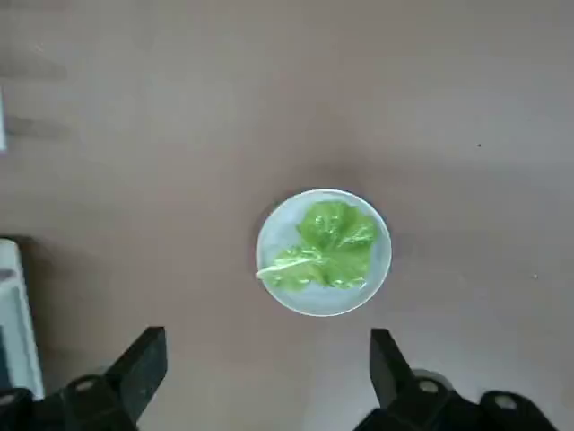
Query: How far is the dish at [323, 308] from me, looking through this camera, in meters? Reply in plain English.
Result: From where the picture was taken, the dish at [323, 308] is about 0.503 m away.
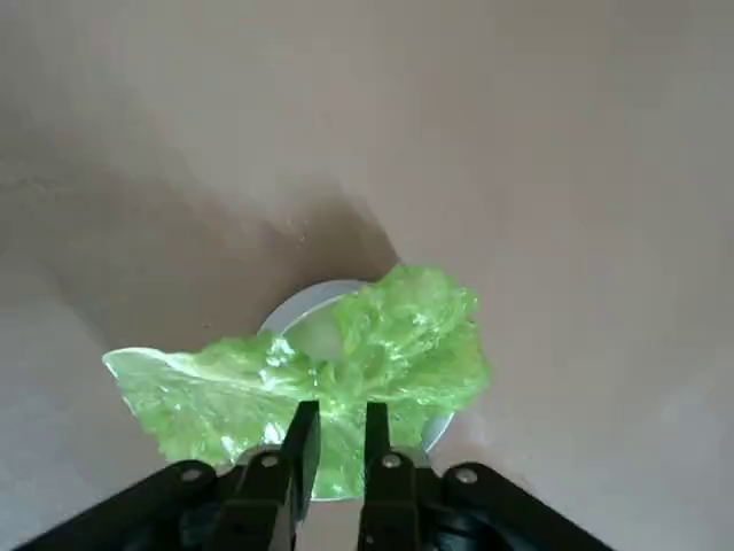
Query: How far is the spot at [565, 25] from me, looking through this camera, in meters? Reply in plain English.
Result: From where the picture was taken, the spot at [565, 25] is about 0.241 m away.
